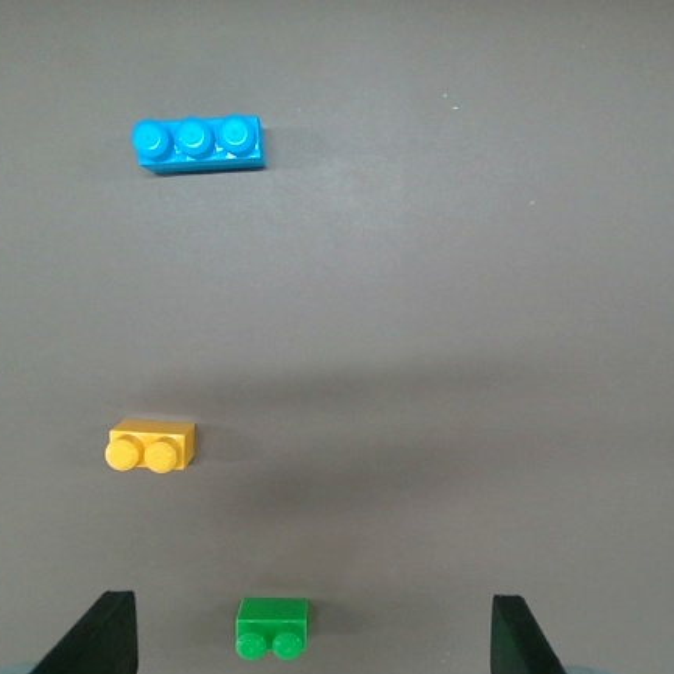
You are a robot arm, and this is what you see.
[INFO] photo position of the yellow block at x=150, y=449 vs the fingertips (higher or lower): Higher.
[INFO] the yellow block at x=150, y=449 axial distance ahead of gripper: 32.0 cm.
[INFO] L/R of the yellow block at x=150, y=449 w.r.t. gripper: Left.
